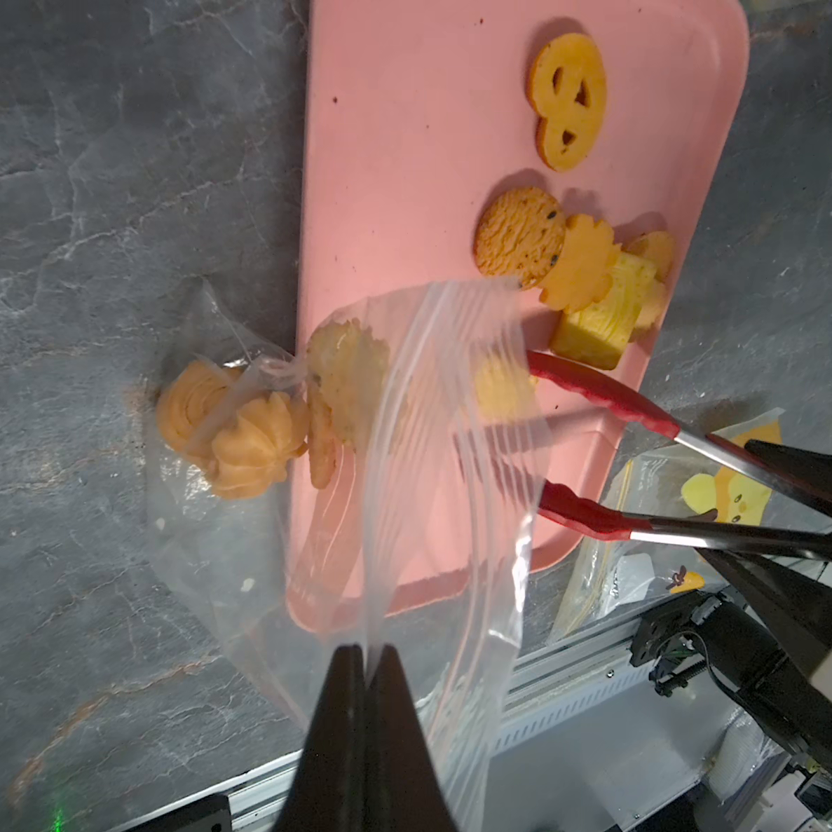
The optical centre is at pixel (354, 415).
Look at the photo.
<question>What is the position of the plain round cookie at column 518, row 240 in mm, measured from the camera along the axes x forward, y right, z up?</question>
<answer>[209, 70, 70]</answer>
